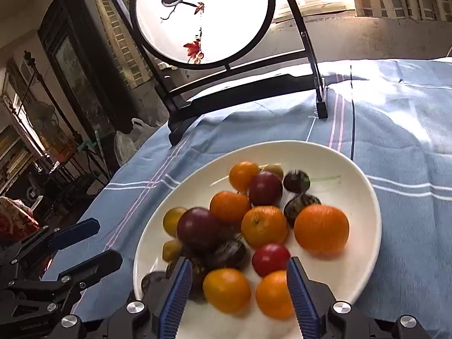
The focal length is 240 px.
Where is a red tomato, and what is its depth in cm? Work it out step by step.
Position in the image: (271, 257)
Edges: (252, 265), (289, 252)
Span in the image = √((289 - 252)² + (265 - 252)²) = 39 px
True span ≈ 3.2 cm
Depth = focal length × true span / span in the image = 240 × 3.2 / 39 = 19.7 cm
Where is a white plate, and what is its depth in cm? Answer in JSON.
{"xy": [207, 334], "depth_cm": 17.6}
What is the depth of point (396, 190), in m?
0.210
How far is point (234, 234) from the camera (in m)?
0.233
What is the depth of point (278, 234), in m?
0.202
